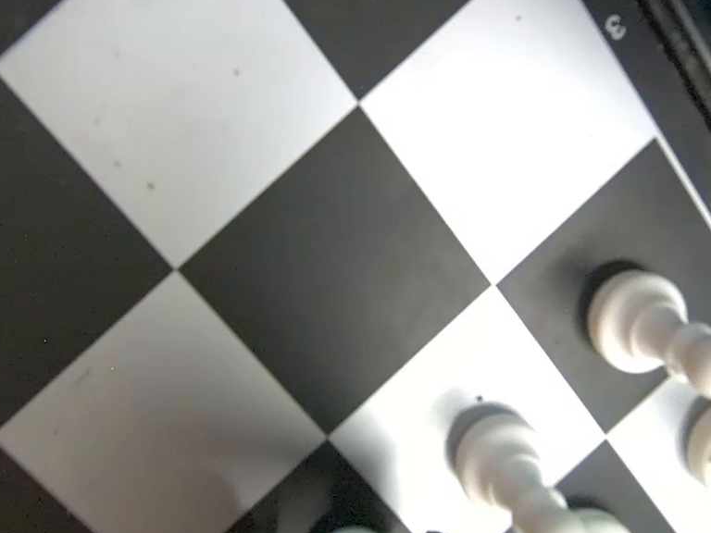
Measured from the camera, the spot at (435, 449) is 10.7 centimeters away.
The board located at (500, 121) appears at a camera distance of 9.5 centimeters.
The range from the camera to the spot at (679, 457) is 11.7 centimeters.
